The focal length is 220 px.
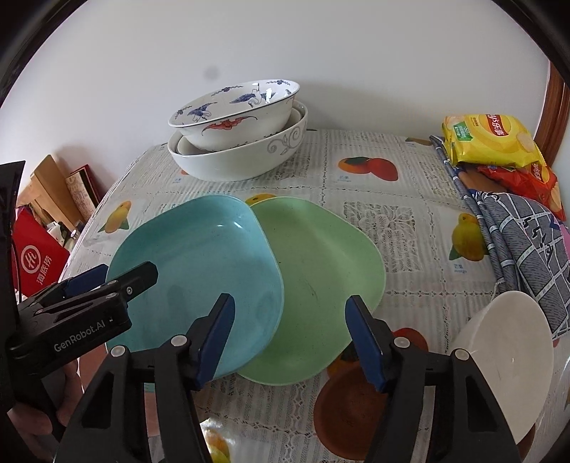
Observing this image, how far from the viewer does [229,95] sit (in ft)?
0.97

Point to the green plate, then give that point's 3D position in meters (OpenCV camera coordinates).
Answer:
(321, 271), at (0.028, 0.025, 0.192)

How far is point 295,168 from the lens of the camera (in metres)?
0.28

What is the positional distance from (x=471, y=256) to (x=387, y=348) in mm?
198

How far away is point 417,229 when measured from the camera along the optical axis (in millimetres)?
206

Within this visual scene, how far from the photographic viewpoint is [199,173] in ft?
0.79

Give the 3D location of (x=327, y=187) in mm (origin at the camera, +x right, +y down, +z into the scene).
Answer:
(45, -66, 252)

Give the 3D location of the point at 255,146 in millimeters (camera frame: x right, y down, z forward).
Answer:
(-35, -98, 207)

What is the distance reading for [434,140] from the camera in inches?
11.98

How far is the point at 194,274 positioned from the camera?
0.562ft

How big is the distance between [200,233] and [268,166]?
0.373ft

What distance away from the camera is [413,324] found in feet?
0.50

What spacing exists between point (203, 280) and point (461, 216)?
286 millimetres

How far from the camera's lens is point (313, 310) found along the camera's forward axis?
0.565 ft

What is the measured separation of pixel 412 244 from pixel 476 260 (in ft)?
0.29

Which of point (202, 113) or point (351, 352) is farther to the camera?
point (202, 113)

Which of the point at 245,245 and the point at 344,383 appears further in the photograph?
the point at 245,245

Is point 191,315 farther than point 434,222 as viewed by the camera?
No
